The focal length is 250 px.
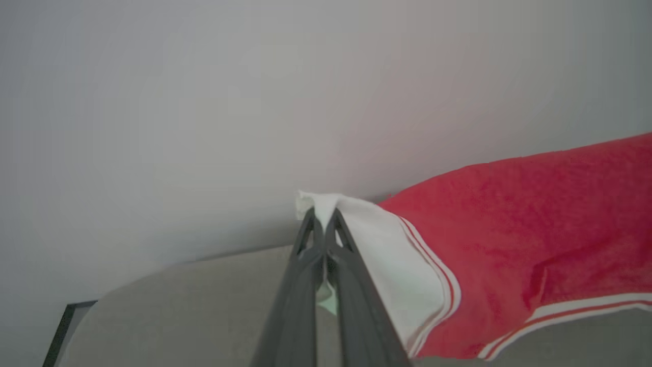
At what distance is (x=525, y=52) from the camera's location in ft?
0.94

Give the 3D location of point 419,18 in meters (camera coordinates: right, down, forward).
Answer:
(0.097, -0.161, 0.248)

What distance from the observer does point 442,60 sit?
0.28 m

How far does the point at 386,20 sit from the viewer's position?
0.809 ft

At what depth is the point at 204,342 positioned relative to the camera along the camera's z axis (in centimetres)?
25.2

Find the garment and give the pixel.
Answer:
(509, 230)

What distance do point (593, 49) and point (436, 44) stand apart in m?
0.22

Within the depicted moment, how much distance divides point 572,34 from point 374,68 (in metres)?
0.24

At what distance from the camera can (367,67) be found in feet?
0.92

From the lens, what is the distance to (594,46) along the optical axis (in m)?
0.29

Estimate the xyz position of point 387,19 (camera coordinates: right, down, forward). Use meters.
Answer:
(0.063, -0.158, 0.246)

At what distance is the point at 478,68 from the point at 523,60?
0.196 feet

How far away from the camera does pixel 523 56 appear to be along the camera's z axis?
0.29 meters

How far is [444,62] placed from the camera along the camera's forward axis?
28.7cm
